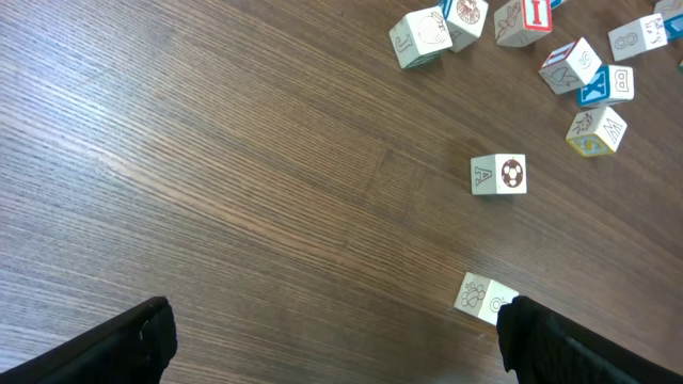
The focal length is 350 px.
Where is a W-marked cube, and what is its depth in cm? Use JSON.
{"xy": [596, 132], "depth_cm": 29.5}
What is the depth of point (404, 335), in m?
0.262
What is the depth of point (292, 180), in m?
0.240
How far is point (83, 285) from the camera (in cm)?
19.8
